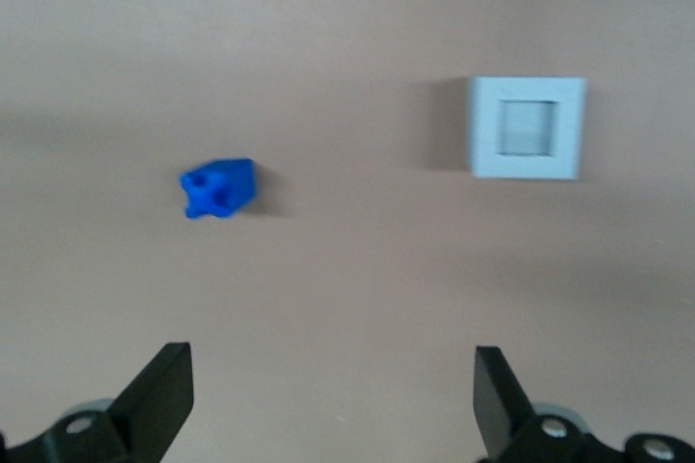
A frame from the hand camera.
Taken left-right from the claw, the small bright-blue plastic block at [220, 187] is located 139 mm left.
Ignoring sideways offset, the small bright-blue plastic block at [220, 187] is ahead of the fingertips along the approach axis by 315 mm.
